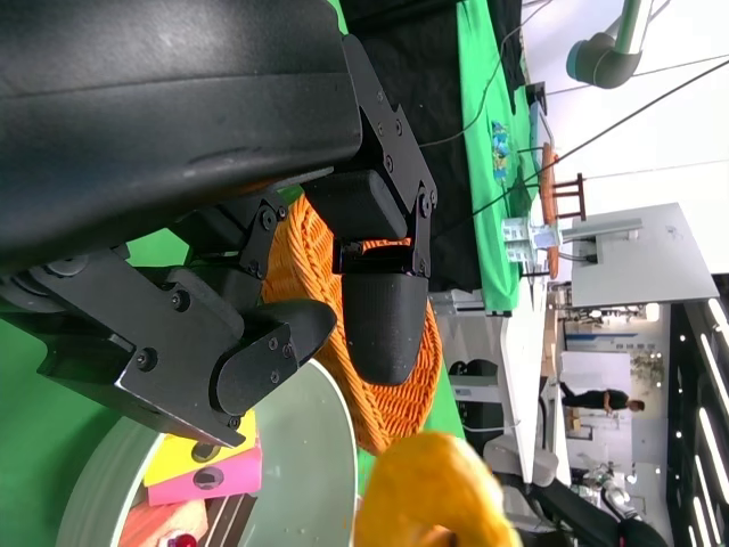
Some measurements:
How far is the point at [505, 237] from me, looking through this camera?

Around 40.2 inches

Distance of the point at [234, 413] from the lens?

Around 3.8 inches

Is the point at [51, 393] in front of the point at [419, 401], as seen from the camera? Return a boolean.

True

Where along the depth axis is the point at [214, 382], counting from the camera?

Around 3.6 inches

Distance from the point at [419, 401] to the point at [640, 41]?

Around 51.7 inches

